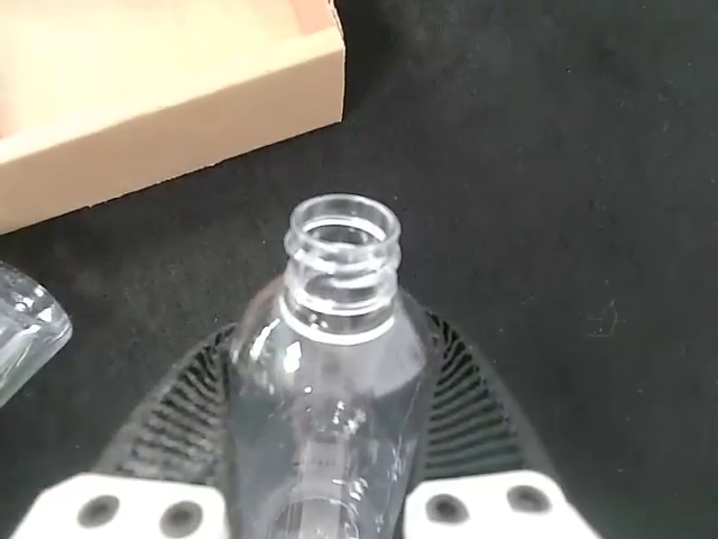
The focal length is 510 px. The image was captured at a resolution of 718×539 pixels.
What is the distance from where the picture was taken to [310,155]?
19.8 cm

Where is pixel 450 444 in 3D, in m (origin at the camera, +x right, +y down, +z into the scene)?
(0.018, 0.031, 0.090)

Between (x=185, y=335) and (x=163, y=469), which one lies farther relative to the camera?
(x=185, y=335)

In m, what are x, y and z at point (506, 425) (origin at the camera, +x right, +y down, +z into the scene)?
(0.028, 0.029, 0.092)

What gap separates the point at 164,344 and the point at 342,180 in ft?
0.298

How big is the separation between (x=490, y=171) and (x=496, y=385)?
0.117 m

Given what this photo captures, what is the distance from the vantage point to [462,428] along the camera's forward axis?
0.093 m

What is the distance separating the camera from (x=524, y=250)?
0.643 ft

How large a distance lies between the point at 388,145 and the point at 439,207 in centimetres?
3.1

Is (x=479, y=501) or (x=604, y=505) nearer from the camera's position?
(x=479, y=501)

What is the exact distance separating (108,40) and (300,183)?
94 millimetres

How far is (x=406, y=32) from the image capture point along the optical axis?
8.03 inches

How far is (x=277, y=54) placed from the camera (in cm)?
14.7

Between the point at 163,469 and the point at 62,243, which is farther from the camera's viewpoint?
the point at 62,243

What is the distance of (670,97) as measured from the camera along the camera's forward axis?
0.660 ft

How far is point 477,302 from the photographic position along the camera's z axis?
0.194m

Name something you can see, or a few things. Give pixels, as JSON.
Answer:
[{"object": "clear capless bottle", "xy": [342, 258]}]

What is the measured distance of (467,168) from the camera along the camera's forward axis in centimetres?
19.9
